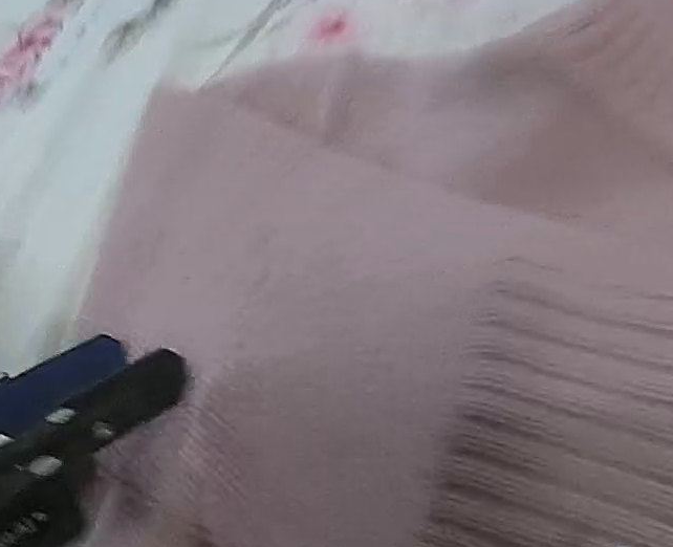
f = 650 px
Prompt: I need to know which of the point at (x=300, y=414) and the point at (x=355, y=79) is farther from the camera.
Response: The point at (x=355, y=79)

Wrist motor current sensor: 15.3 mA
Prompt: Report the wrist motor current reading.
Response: 15.3 mA

Prompt: Along the viewing direction, how far away is the point at (x=224, y=0)?
Response: 12.6 inches

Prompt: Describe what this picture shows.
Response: A dark blue and black gripper reaches in beside a dusty pink knitted fabric with a ribbed section, lying on white cloth with pinkish-red markings.

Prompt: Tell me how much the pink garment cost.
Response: The photo doesn't show what the garment cost, so I can't tell.

Prompt: Determine whether the point at (x=284, y=262) or the point at (x=583, y=526) is closer to the camera.
Response: The point at (x=583, y=526)

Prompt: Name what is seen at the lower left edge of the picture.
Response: The gripper's dark jaws

Prompt: How far away does the point at (x=585, y=419) sit from the point where this was shot?
Response: 5.7 inches

